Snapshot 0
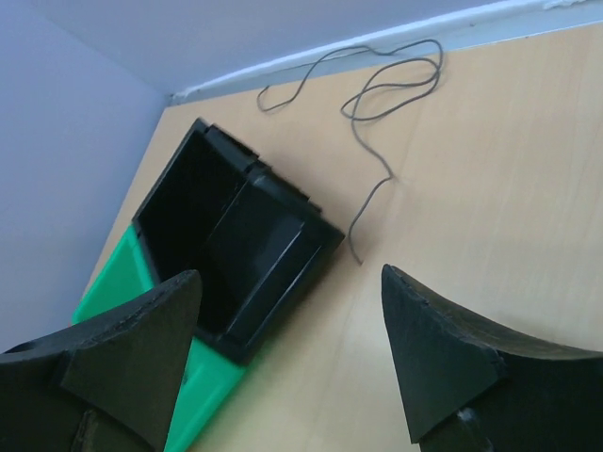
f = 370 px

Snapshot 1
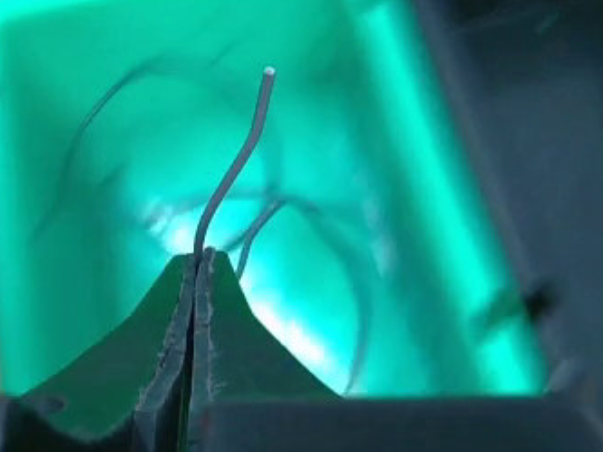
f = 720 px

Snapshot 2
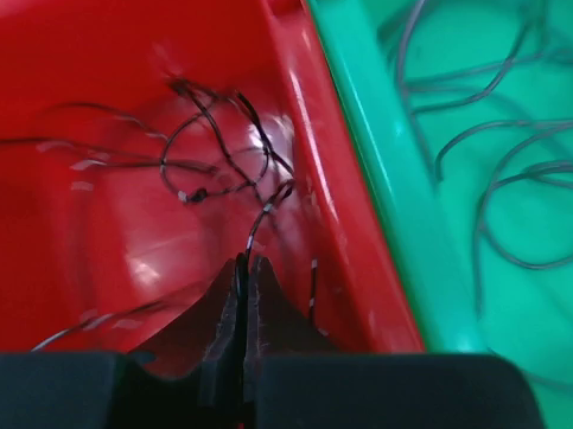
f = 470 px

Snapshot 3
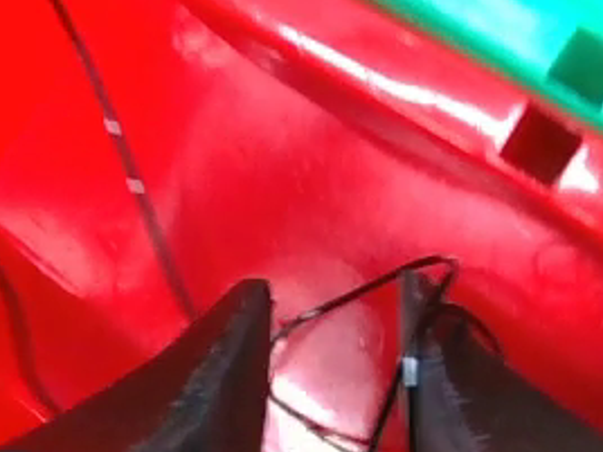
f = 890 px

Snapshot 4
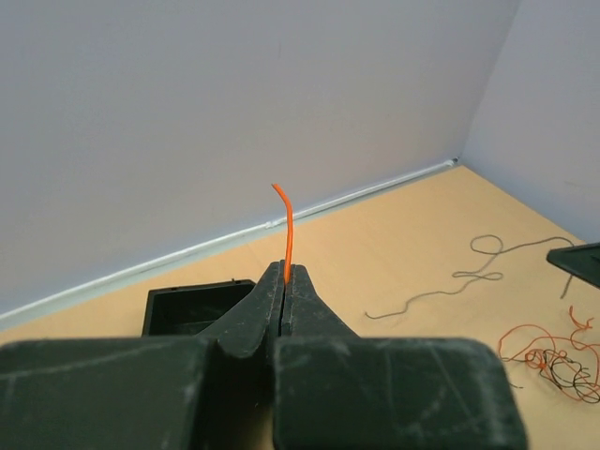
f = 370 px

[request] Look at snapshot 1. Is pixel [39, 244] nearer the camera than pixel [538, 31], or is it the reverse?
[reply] Pixel [39, 244]
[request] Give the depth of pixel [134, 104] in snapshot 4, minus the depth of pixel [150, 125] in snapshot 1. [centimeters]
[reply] 21.2 cm
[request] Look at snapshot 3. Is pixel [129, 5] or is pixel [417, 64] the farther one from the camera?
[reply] Pixel [129, 5]
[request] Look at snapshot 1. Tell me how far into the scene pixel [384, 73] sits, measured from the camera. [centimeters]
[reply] 19.0 cm
